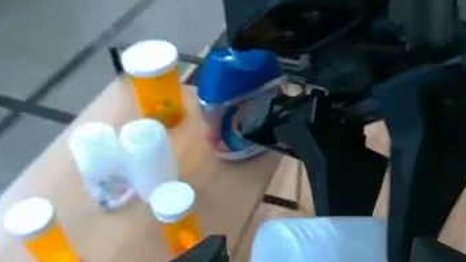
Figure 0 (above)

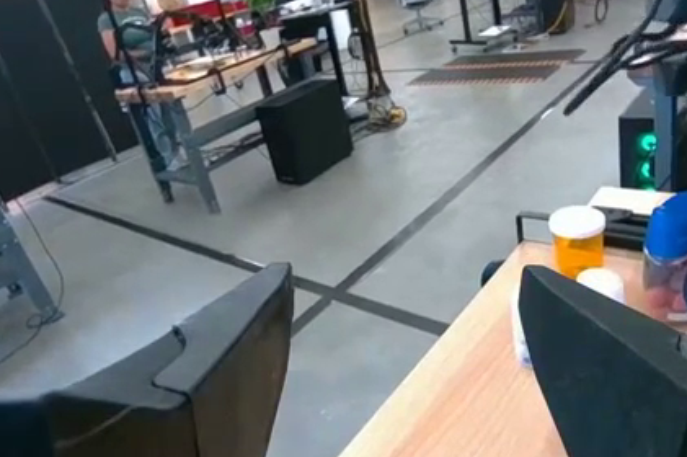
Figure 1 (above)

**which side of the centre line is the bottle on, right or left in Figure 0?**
right

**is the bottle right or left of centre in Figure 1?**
right

